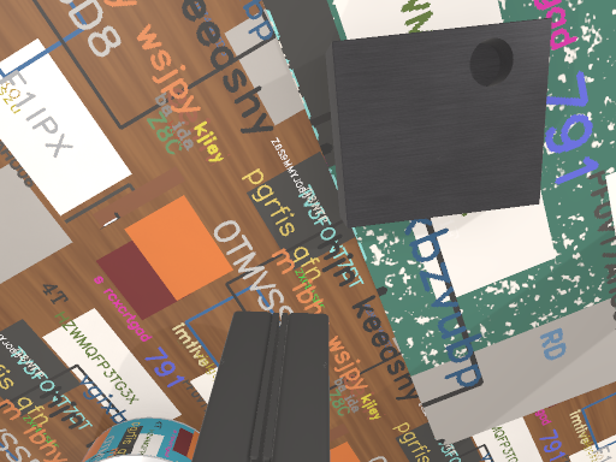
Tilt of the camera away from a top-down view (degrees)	16
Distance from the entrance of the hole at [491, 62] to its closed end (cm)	1.0
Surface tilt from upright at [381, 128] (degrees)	90
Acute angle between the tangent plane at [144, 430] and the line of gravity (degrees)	0
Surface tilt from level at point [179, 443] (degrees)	90
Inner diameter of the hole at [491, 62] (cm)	1.9
